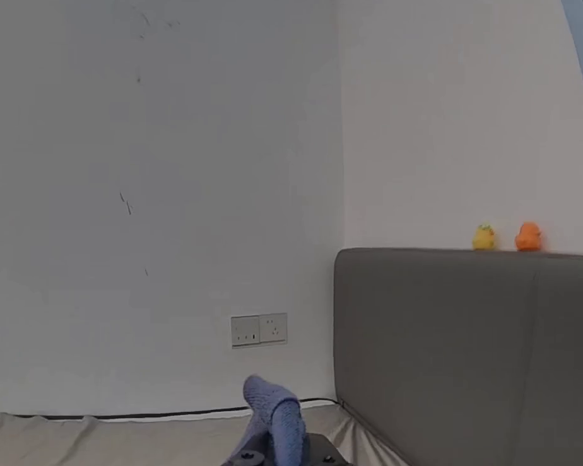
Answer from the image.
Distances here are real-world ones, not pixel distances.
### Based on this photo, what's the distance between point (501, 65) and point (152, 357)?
112.0 cm

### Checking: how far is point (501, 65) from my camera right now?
54.5 cm

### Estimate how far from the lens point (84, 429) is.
79.3 cm

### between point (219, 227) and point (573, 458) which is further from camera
point (219, 227)

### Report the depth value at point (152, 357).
96.0 cm

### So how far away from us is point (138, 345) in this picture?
95.0 cm

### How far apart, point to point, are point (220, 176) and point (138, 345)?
55.2 cm

